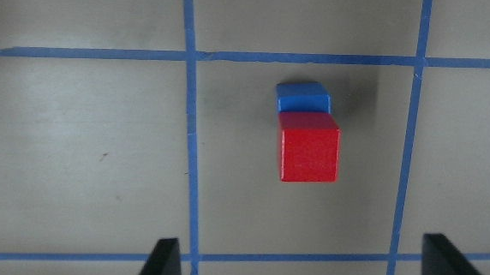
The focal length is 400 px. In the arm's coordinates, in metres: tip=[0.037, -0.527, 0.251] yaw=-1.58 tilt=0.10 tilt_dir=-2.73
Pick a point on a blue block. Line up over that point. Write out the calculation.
Blue block: at (304, 97)
Where the gripper would land: (270, 105)
Gap right in the image ≈ 0.031 m
Gap up in the image ≈ 0.017 m
Image right, in the arm's axes = (cos(yaw), sin(yaw)) = (cos(-1.58), sin(-1.58)) = (-0.009, -1.000)
Image up, in the arm's axes = (-sin(yaw), cos(yaw)) = (1.000, -0.009)
Move = gap right × image right + gap up × image up = 0.031 × (-0.009, -1.000) + 0.017 × (1.000, -0.009) = (0.017, -0.031) m
Target = tip + move = (0.037, -0.527) + (0.017, -0.031) = (0.054, -0.558) m
Distance to move = √(0.017² + (-0.031)²) = 0.035 m
Already lined up (within 0.02 m)? 0.035 ≥ 0.02, so no
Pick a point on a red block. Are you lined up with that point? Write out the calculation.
Red block: at (307, 134)
Where the gripper would land: (270, 105)
Gap right in the image ≈ 0.027 m
Gap up in the image ≈ -0.005 m
Image right, in the arm's axes = (cos(yaw), sin(yaw)) = (cos(-1.58), sin(-1.58)) = (-0.009, -1.000)
Image up, in the arm's axes = (-sin(yaw), cos(yaw)) = (1.000, -0.009)
Move = gap right × image right + gap up × image up = 0.027 × (-0.009, -1.000) + (-0.005) × (1.000, -0.009) = (-0.005, -0.027) m
Target = tip + move = (0.037, -0.527) + (-0.005, -0.027) = (0.032, -0.554) m
Distance to move = √((-0.005)² + (-0.027)²) = 0.027 m
Lined up (within 0.02 m)? 0.027 ≥ 0.02, so no
